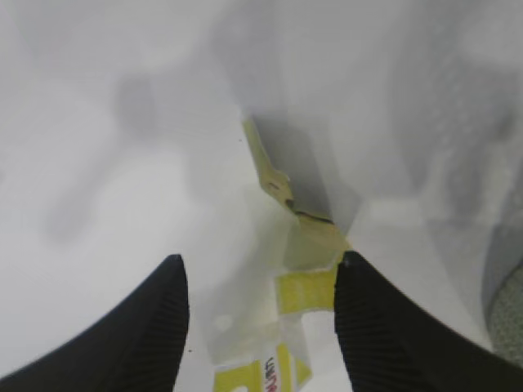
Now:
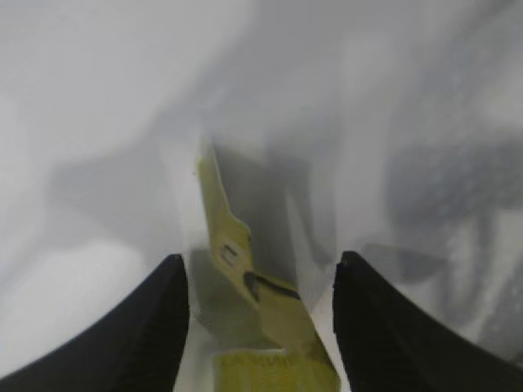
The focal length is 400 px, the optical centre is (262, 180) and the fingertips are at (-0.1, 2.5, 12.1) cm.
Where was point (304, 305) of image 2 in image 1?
[338, 229]
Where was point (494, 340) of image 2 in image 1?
[504, 244]
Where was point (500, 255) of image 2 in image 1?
[500, 170]
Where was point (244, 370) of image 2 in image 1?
[298, 281]
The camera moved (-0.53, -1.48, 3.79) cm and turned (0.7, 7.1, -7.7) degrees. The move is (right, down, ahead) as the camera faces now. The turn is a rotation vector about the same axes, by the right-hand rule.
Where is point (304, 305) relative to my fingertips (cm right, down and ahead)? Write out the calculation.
Same point in image 1: (338, 229)
Lens distortion: small
Corrected for the turn = (338, 229) rotated by (-0.7, -7.1, 7.7) degrees = (280, 240)
Shift in y = 240 - 305 = -65 px
Pixels from centre = 240 - 180 = 60 px
Depth = (focal length * move down - pixels from centre * move ahead) / shift = (400 * (-1.48) - 60 * 3.79) / (-65) = (-592 - 227.4) / (-65) = -819.4 / (-65) = 12.6 cm
Right of the camera = (x - centre x) * depth / focal length = (304 - 262) * 12.6 / 400 = 1.3 cm
Down from the camera = (y - centre y) * depth / focal length = (305 - 180) * 12.6 / 400 = 3.9 cm
From the fingertips = (right, down, depth) - fingertips = (1.3, 3.9, 12.6) - (-0.1, 2.5, 12.1) = (1.4, 1.4, 0.5) cm
Is that point where the fingertips would close? maybe
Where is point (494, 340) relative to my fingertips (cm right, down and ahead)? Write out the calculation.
Same point in image 1: (504, 244)
Lens distortion: small
Corrected for the turn = (504, 244) rotated by (-0.7, -7.1, 7.7) degrees = (431, 272)
Shift in y = 272 - 340 = -68 px
Pixels from centre = 272 - 180 = 92 px
Depth = (focal length * move down - pixels from centre * move ahead) / shift = (400 * (-1.48) - 92 * 3.79) / (-68) = (-592 - 348.68) / (-68) = -940.68 / (-68) = 13.8 cm
Right of the camera = (x - centre x) * depth / focal length = (494 - 262) * 13.8 / 400 = 8.0 cm
Down from the camera = (y - centre y) * depth / focal length = (340 - 180) * 13.8 / 400 = 5.5 cm
From the fingertips = (right, down, depth) - fingertips = (8.0, 5.5, 13.8) - (-0.1, 2.5, 12.1) = (8.1, 3.0, 1.7) cm
Is that point where the fingertips would close? no
